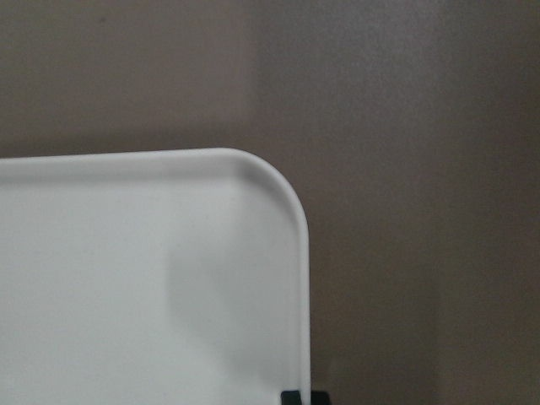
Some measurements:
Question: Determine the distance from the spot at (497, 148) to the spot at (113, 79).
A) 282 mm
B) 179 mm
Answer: B

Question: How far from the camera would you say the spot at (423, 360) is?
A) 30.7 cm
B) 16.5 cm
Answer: B

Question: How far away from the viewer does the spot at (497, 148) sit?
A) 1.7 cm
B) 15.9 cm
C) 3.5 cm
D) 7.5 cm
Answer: B

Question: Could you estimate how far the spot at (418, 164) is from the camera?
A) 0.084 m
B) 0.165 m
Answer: B

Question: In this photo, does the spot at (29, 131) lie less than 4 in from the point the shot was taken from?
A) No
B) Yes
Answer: A

